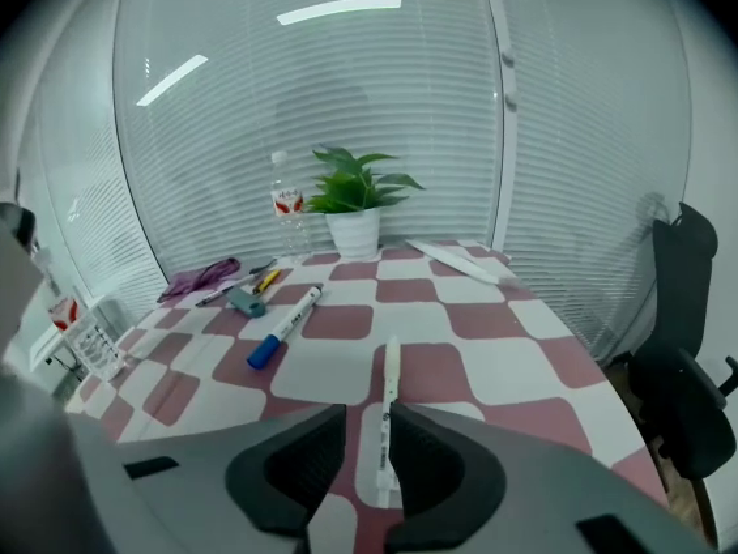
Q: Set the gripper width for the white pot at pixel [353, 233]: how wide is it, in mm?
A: Best guess: 86 mm.
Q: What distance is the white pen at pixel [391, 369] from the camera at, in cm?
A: Looks like 16.3 cm.
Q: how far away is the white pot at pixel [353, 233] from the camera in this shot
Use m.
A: Around 0.342 m.
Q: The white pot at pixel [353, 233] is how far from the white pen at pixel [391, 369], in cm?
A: Somewhere around 26.3 cm.
